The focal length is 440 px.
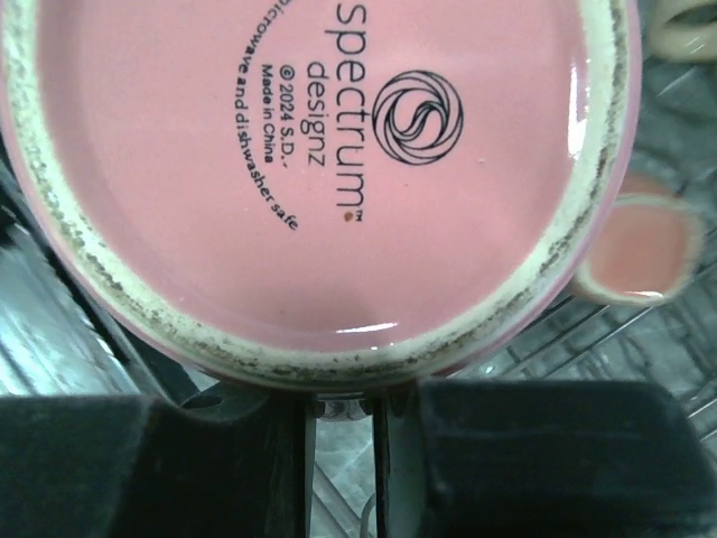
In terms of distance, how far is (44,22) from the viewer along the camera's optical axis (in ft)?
0.264

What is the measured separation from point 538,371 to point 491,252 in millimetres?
211

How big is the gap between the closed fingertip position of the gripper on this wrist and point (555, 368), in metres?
0.173

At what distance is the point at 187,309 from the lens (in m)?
0.087

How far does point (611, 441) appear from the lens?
1.25 inches

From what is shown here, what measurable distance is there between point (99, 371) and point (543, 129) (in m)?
0.307

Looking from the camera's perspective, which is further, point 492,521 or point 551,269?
point 551,269

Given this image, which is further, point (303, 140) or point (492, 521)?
point (303, 140)

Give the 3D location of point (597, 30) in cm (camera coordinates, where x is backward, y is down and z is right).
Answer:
(-8.1, -4.4, 4.3)

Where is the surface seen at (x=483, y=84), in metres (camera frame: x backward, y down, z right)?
(-0.082, -0.034, 0.022)

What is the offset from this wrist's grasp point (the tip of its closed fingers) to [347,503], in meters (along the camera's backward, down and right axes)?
(-0.137, 0.139, -0.009)

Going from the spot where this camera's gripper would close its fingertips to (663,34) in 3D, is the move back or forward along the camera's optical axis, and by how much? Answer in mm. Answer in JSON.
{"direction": "forward", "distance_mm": 62}

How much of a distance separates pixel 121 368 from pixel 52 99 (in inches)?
9.70

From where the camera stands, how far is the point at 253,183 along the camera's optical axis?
8.5cm

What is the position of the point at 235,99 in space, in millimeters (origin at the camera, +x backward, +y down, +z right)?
(-83, -31, -25)

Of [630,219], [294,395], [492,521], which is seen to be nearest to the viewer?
[492,521]

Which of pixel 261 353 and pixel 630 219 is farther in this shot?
pixel 630 219

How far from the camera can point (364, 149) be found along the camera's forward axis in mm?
84

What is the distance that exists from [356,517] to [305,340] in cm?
25.0

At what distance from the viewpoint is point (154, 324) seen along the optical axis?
0.285 feet

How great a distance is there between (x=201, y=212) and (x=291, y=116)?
1.01 inches

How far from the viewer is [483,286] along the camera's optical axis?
0.086 meters

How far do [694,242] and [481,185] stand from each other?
127mm

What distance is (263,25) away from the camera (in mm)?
81

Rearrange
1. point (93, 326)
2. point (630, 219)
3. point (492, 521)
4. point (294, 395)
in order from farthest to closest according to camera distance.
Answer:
point (93, 326) > point (630, 219) > point (294, 395) > point (492, 521)

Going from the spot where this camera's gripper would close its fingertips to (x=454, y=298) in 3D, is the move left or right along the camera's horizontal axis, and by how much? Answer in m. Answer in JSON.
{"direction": "right", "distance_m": 0.020}

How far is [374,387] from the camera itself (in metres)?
0.087
